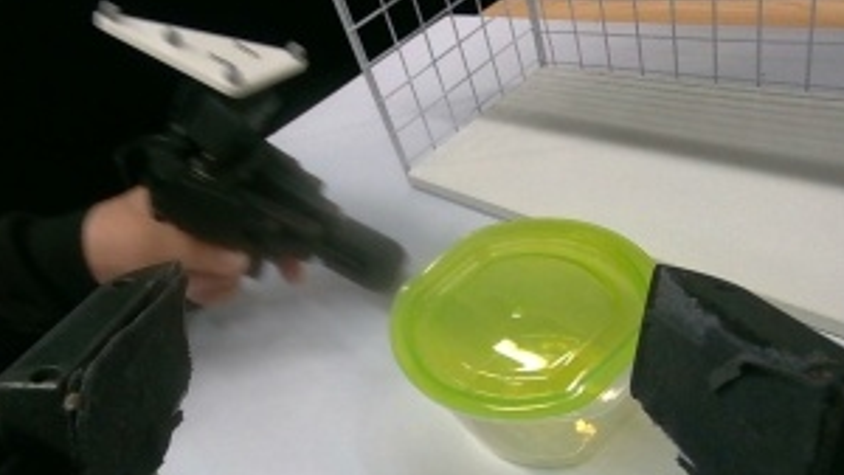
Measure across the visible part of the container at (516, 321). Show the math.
Real size: about 10.0 cm
Edge pixels: (501, 453), (530, 221)
Size in the image = sqrt((530 - 501)^2 + (453 - 221)^2) = 234 px
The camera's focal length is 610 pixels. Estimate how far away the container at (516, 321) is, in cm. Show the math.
Depth = focal length * real size / size in the image = 610 * 10.0 / 234 = 26.1 cm
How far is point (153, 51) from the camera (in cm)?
26.5
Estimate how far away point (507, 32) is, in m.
0.591
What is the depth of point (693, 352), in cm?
8.3
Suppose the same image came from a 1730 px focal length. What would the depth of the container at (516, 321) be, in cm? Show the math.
Depth = focal length * real size / size in the image = 1730 * 10.0 / 234 = 73.9 cm
